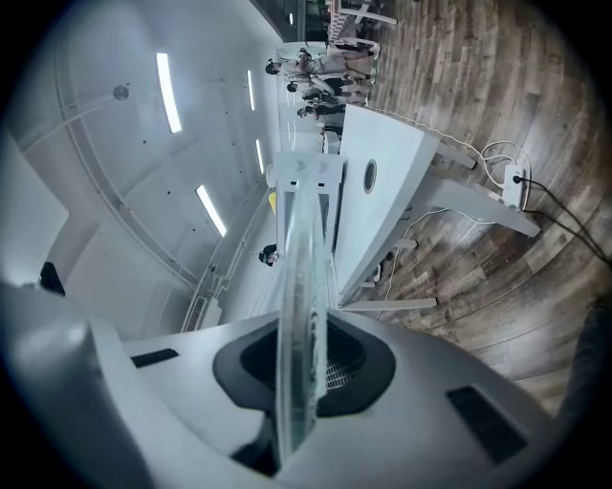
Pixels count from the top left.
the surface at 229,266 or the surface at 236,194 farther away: The surface at 236,194.
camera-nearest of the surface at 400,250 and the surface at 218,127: The surface at 400,250.
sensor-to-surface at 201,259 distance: 3.06 m.
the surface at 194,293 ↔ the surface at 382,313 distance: 3.36 m.
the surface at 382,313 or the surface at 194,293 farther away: The surface at 194,293.
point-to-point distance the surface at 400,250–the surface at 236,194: 4.61 m.
